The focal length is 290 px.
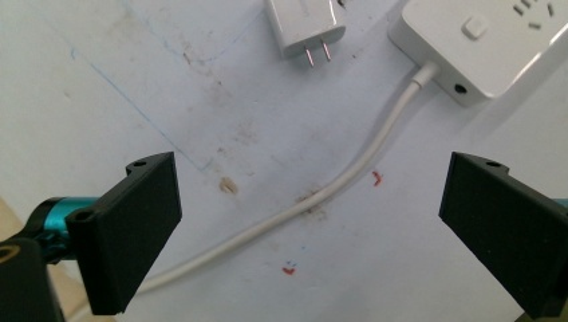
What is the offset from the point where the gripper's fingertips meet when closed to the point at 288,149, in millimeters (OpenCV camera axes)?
(-6, -16, 109)

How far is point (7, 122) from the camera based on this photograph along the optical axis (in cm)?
23.6

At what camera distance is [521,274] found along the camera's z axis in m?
0.070

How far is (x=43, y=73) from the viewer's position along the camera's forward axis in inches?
9.22

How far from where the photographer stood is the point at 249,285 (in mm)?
223

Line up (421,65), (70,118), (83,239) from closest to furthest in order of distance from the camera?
(83,239) < (421,65) < (70,118)

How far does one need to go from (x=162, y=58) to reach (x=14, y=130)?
13.7 centimetres

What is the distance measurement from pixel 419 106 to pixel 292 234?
0.135 m

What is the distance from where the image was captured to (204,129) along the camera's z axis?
0.226 metres

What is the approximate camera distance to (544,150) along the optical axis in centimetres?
21.2

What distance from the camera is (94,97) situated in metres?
0.232

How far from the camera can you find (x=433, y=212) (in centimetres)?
21.5

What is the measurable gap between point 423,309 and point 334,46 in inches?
8.23

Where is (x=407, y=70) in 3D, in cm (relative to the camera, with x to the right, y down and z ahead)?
(9.3, -6.8, 21.7)

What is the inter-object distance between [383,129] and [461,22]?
3.28 inches

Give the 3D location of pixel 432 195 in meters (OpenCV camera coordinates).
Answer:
(0.110, 0.025, 0.216)

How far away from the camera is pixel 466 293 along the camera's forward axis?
0.703ft

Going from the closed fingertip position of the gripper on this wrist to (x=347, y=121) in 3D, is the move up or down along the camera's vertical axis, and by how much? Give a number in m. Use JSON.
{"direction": "up", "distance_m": 0.037}

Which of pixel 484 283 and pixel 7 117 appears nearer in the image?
pixel 484 283

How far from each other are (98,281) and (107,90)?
0.211 meters

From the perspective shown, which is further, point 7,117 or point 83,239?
point 7,117

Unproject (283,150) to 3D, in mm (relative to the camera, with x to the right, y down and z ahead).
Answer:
(-1, -8, 223)

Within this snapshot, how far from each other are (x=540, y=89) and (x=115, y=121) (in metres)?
0.324

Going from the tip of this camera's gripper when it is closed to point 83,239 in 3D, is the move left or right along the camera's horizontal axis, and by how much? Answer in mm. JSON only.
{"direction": "left", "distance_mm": 52}

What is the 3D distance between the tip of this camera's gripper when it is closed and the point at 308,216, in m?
0.113

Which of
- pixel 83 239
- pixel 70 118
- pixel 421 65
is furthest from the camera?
pixel 70 118
